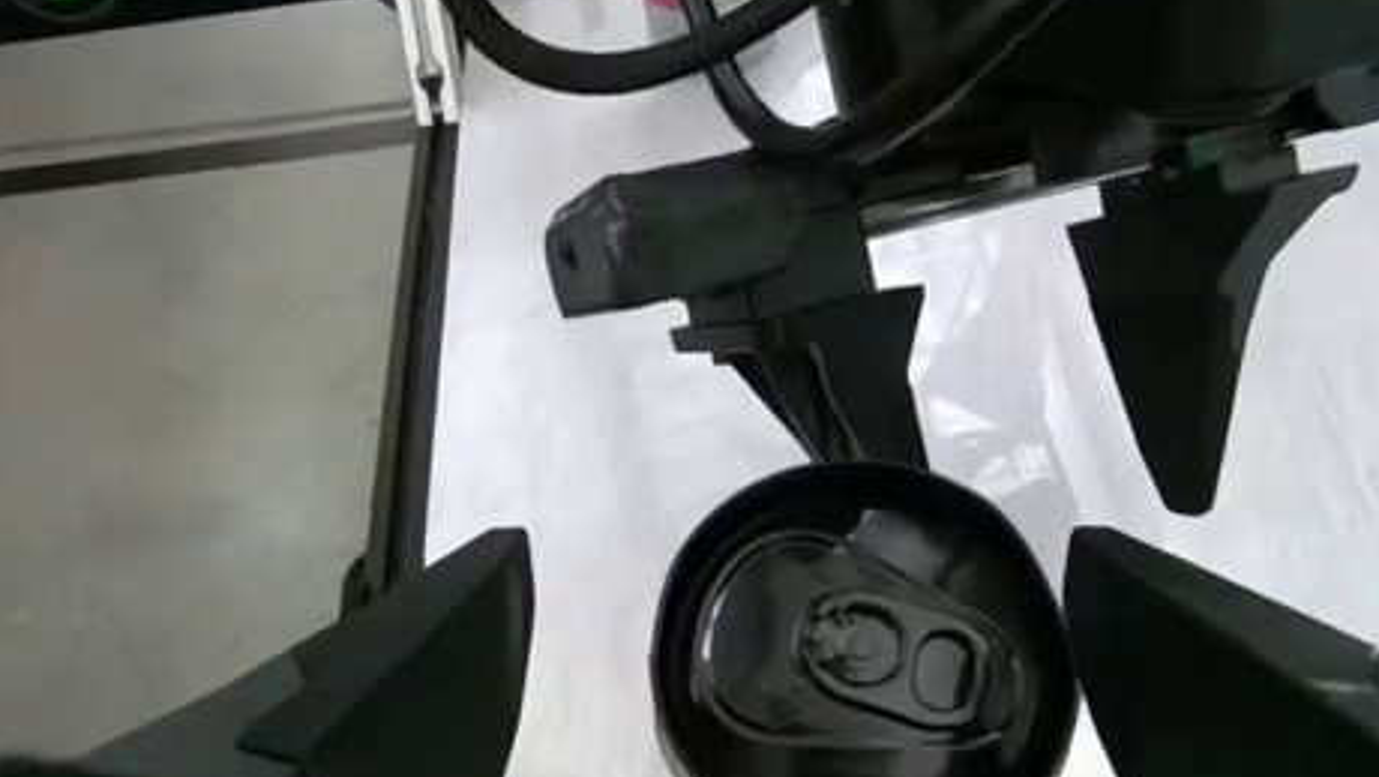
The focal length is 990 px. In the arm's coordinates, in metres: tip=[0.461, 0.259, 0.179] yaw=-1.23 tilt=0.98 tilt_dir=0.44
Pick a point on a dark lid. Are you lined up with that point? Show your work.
Dark lid: pixel (864, 670)
Where the gripper would land, going straight down: (812, 669)
Error right in the image ≈ 0.006 m
Error up in the image ≈ 0.000 m
Image right, in the arm's axes = (cos(yaw), sin(yaw)) = (cos(-1.23), sin(-1.23)) = (0.334, -0.942)
Image up, in the arm's axes = (-sin(yaw), cos(yaw)) = (0.942, 0.334)
Move = error right · image right + error up · image up = 0.006 · (0.334, -0.942) + 0.000 · (0.942, 0.334) = (0.002, -0.006) m
Target = tip + move = (0.461, 0.259) + (0.002, -0.006) = (0.463, 0.253) m
Distance to move = √(0.002² + (-0.006)²) = 0.006 m
Lined up (within 0.02 m)? 0.006 < 0.02, so yes
